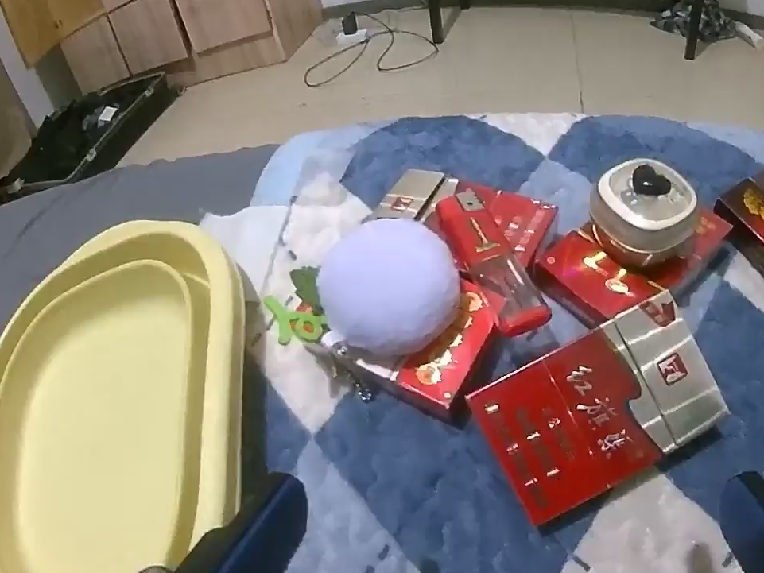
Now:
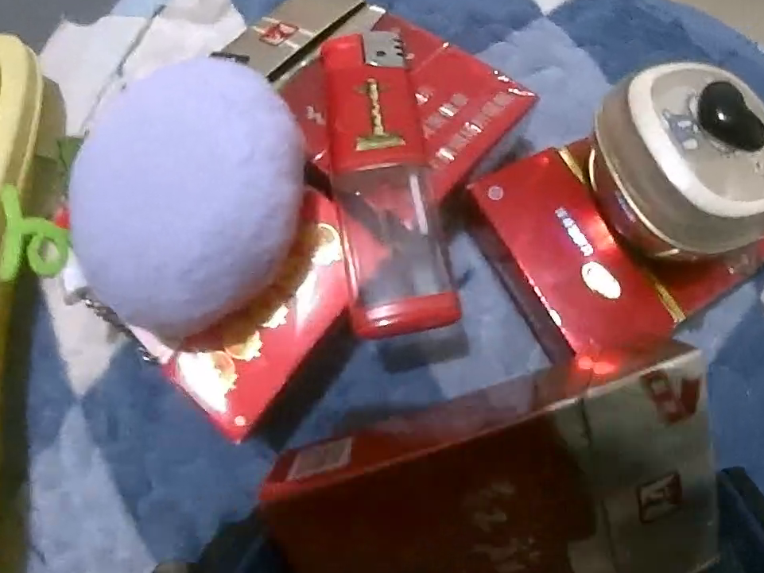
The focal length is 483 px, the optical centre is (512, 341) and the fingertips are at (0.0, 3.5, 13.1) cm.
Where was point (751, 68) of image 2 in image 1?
[684, 143]
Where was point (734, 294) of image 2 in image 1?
[706, 280]
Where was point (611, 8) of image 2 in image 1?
[584, 139]
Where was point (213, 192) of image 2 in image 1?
[420, 275]
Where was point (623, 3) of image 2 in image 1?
[590, 133]
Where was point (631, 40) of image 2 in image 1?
[602, 156]
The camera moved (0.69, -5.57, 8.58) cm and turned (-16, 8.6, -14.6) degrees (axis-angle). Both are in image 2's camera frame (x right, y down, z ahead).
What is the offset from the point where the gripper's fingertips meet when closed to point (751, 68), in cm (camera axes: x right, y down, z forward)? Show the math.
Match in image 1: (684, 143)
Lens distortion: too large to triangulate
Depth ≈ 15.1 cm
Right of the camera ≈ 9.5 cm
Down from the camera ≈ -10.8 cm
From the fingertips = (right, down, depth) − fingertips = (9.5, -10.8, 15.1) − (0.0, 3.5, 13.1) = (9.5, -14.3, 2.0) cm
Would the fingertips close on that exact spot? no
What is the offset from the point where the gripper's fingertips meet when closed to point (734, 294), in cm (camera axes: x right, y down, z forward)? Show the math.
Match in image 1: (706, 280)
Lens distortion: noticeable, but triangulation still works here
Corrected for the turn = (706, 280) rotated by (16, -8.6, 14.6) degrees = (662, 187)
Shift in y = 187 − 294 = -107 px
Pixels from centre = 187 − 341 = -154 px
Depth = (focal length × move down − pixels from centre × move ahead) ÷ shift = (483 × (-5.57) − (-154) × 8.58) ÷ (-107) = (-2690.31 − (-1321.32)) ÷ (-107) = -1368.99 ÷ (-107) = 12.8 cm
Right of the camera ≈ 6.4 cm
Down from the camera ≈ -1.4 cm
From the fingertips = (right, down, depth) − fingertips = (6.4, -1.4, 12.8) − (0.0, 3.5, 13.1) = (6.4, -4.9, -0.3) cm
Would the fingertips close on that exact spot? no
